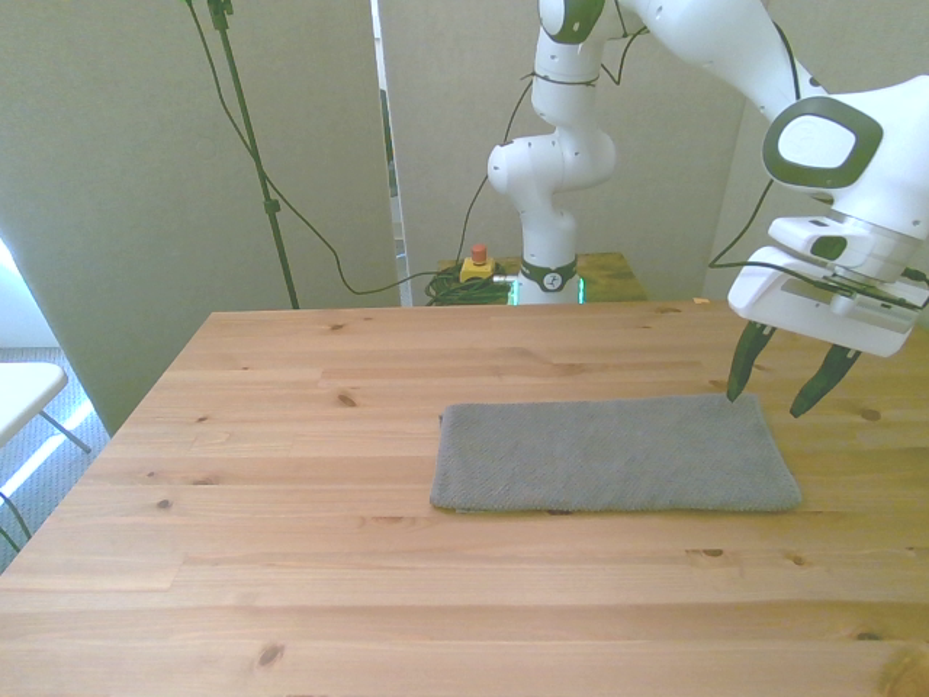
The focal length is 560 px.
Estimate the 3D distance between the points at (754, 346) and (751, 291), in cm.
7.1
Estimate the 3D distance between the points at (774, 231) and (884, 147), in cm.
11.2
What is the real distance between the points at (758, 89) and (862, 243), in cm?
27.1
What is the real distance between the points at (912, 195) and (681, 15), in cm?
31.7
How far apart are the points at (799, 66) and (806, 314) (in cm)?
31.0
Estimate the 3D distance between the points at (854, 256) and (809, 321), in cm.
7.9
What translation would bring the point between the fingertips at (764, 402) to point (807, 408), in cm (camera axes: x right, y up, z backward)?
4.6, -0.6, 0.8
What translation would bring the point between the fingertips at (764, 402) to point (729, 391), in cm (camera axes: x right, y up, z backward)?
-4.5, 1.4, 1.0
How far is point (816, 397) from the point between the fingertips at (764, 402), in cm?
5.4
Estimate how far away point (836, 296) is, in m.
0.58
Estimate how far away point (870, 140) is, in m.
0.52
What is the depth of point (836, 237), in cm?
53.2
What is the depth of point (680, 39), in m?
0.66
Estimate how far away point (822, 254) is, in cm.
53.9
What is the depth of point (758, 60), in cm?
67.1
